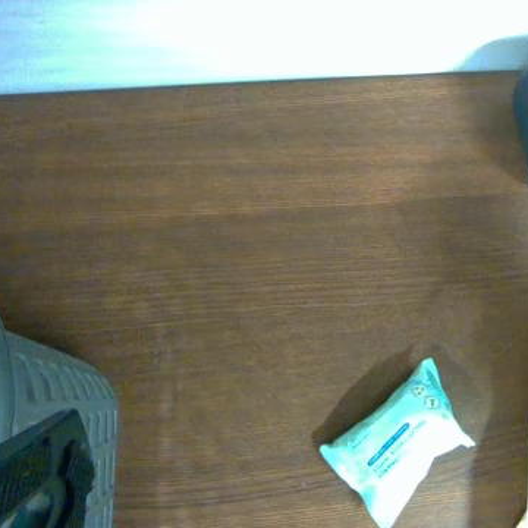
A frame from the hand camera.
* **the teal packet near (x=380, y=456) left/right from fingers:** 0.047 metres to the right.
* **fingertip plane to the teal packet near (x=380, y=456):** 0.229 metres.
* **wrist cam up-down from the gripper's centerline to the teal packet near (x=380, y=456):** 0.261 metres down.
